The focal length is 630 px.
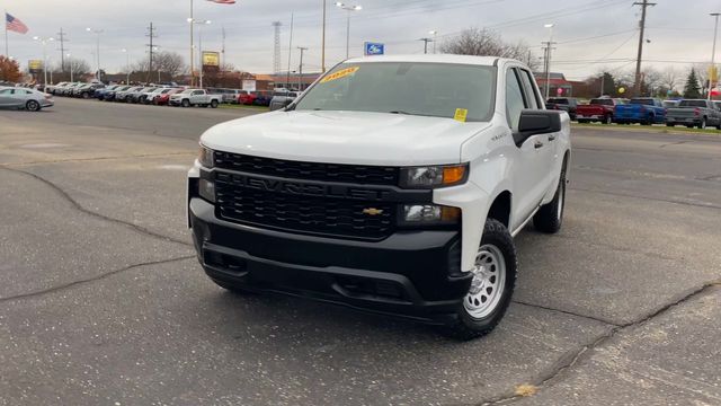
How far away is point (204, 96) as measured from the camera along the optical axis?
55.5m

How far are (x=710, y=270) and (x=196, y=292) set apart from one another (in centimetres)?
453

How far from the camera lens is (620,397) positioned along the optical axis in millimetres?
3316

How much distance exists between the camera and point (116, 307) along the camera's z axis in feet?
14.6

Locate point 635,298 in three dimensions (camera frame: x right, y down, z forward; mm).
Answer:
(2136, 738, 4898)

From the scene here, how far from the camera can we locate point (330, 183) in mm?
3400

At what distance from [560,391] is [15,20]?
57.9 meters

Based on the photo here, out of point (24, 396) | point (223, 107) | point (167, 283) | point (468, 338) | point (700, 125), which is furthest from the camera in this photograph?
point (223, 107)

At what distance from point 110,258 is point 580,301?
398 cm

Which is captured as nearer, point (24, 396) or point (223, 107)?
point (24, 396)

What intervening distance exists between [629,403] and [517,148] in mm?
1890

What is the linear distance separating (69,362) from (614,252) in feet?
16.6

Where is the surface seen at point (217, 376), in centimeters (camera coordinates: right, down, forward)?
(-78, 95, 346)

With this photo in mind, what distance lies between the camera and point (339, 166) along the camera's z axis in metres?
3.38

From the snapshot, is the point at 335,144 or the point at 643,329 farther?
the point at 643,329

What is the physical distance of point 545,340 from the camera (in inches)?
159

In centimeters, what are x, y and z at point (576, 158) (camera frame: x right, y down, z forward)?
(543, -112, 1590)

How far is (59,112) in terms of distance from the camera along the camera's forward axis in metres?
33.6

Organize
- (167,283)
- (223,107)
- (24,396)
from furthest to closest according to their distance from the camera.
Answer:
(223,107) > (167,283) > (24,396)

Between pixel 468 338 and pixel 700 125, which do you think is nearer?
pixel 468 338

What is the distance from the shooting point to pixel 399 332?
13.5 ft

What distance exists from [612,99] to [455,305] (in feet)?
129

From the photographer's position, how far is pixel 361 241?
133 inches
